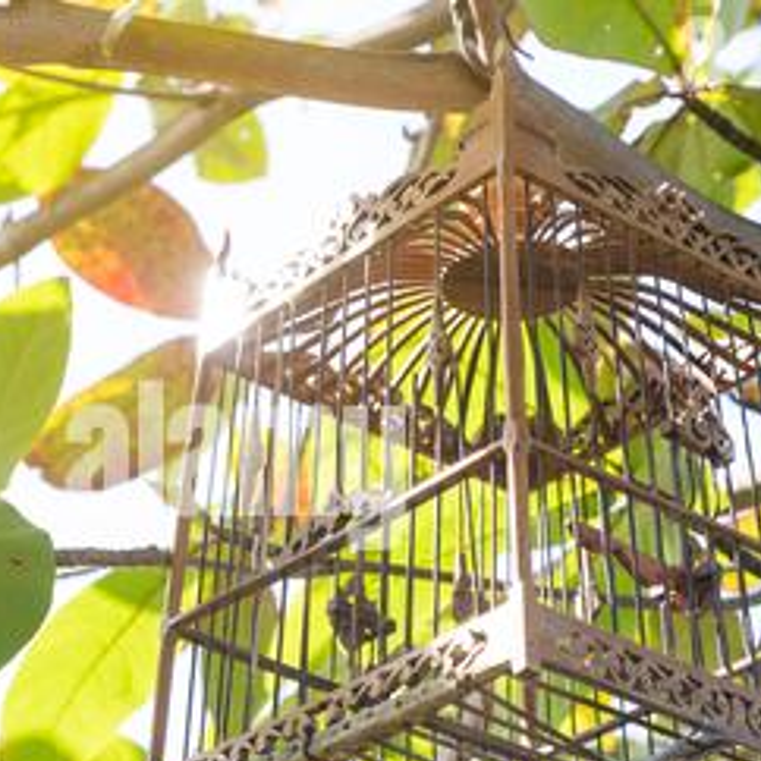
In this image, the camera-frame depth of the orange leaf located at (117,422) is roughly 1.97 m.
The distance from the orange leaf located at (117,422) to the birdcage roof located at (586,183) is 0.45 m.
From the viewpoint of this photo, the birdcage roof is 1.61 m away.
